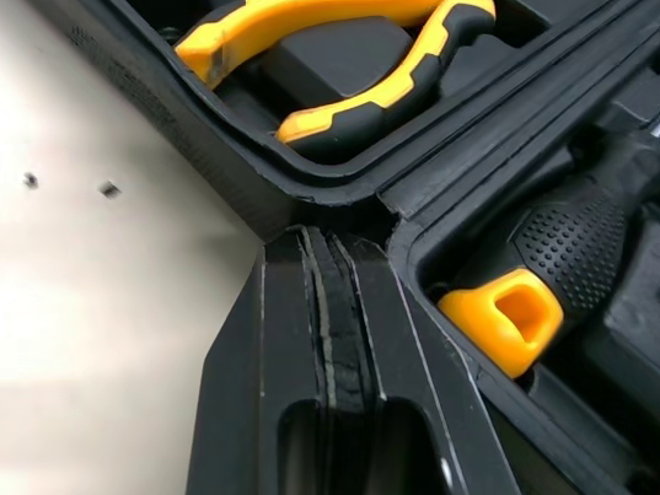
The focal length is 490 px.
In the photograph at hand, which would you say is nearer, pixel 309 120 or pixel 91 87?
pixel 309 120

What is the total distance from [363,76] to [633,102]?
0.281 feet

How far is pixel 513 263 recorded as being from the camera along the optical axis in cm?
9.7

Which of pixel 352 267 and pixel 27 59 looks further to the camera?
pixel 27 59

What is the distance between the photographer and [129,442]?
0.328ft

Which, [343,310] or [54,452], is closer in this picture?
[343,310]

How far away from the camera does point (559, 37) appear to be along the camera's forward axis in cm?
14.0

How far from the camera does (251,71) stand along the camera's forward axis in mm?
127

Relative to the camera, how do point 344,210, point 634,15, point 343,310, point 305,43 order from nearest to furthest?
point 343,310 → point 344,210 → point 305,43 → point 634,15

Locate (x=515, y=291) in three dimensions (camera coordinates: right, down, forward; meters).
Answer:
(0.035, 0.008, 0.092)

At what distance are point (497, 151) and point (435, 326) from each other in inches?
2.31

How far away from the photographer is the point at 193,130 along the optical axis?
10.4 cm

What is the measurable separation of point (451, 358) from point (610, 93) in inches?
4.52

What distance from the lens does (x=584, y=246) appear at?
105 millimetres

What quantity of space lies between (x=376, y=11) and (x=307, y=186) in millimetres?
68

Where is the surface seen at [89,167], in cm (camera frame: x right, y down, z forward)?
(-6.7, -2.2, 13.0)

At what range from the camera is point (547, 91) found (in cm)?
12.7

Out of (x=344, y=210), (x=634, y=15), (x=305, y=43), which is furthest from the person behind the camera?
(x=634, y=15)

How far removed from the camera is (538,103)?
123mm

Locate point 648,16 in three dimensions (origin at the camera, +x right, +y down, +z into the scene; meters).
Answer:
(0.105, -0.077, 0.163)

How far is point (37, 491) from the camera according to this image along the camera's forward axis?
9.3 centimetres

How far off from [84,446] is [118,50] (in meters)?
0.090
